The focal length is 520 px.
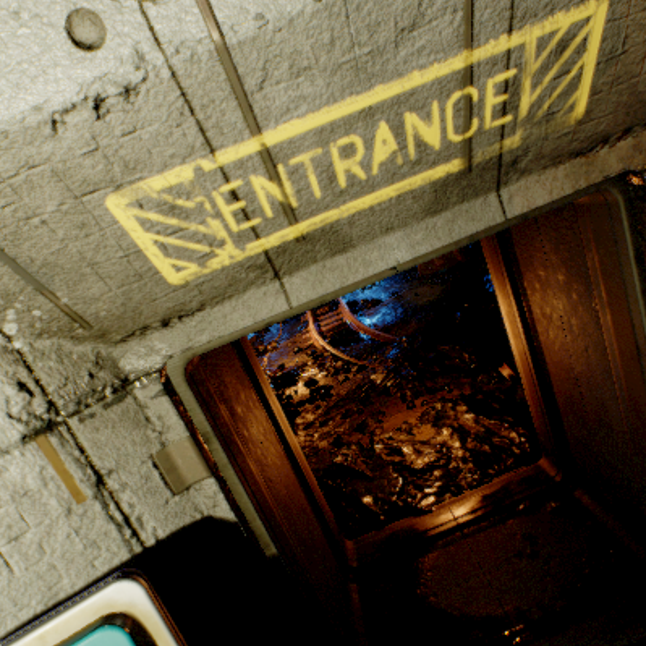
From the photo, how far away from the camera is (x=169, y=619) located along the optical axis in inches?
60.4

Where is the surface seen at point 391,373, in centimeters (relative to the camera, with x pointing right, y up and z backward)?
(100, -74, -728)

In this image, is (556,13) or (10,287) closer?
(556,13)

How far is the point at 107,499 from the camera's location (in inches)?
72.8

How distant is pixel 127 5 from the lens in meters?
1.24

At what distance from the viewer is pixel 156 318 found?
1.86 metres

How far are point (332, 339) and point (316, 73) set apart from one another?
9158mm

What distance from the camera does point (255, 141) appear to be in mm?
1470

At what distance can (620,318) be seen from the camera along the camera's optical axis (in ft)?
7.59

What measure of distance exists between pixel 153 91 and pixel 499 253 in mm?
2768

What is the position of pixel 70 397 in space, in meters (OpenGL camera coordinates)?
(-0.85, -0.26, -1.82)

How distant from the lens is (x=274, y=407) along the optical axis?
12.2ft

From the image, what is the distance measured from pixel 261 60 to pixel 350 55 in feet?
0.74

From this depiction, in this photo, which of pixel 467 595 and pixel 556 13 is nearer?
pixel 556 13

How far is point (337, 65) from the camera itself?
1378mm

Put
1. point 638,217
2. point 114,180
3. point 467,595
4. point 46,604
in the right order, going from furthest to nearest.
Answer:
1. point 467,595
2. point 638,217
3. point 46,604
4. point 114,180

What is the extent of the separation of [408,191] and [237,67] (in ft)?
2.26

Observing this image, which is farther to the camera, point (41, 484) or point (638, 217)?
point (638, 217)

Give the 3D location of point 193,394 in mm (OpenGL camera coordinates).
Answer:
(-505, -294, -2093)

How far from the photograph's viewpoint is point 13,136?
129cm

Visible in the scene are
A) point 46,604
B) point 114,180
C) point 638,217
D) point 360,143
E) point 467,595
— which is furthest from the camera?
point 467,595

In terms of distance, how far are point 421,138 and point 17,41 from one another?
1030 millimetres

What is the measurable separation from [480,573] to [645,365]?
2.00m
